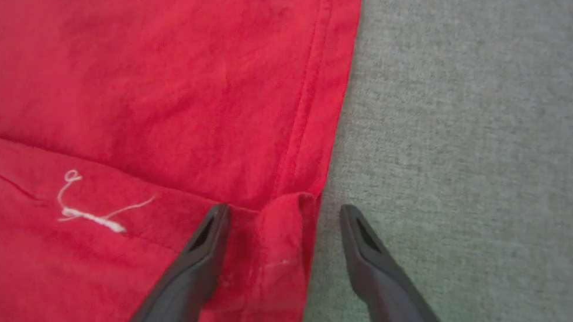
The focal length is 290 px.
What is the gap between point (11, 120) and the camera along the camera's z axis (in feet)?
0.386

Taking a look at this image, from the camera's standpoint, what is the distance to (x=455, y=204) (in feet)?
0.360

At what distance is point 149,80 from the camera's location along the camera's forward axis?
0.121 meters

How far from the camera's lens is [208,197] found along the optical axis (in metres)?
0.109

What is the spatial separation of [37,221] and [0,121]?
49 mm

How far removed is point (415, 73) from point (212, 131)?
3.47 inches

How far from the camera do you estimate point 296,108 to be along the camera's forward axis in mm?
118

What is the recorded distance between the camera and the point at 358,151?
4.52 inches

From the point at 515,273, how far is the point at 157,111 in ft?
0.498

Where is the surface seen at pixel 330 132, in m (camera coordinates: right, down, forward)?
(0.017, -0.011, 0.114)

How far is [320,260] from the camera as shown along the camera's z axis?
4.09 inches

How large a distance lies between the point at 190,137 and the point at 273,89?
0.127ft

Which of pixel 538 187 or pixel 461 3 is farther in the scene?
pixel 461 3

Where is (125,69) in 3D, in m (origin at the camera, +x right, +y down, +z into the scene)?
(-0.068, -0.039, 0.123)

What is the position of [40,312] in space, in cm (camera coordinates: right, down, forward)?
(-9.0, 5.5, 9.9)

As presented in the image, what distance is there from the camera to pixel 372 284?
0.242 ft

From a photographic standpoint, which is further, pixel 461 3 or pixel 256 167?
pixel 461 3

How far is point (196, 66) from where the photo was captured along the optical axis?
4.86 inches

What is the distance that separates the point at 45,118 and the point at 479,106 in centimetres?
18.0

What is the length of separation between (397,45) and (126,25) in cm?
12.0

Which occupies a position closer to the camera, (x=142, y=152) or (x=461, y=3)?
(x=142, y=152)
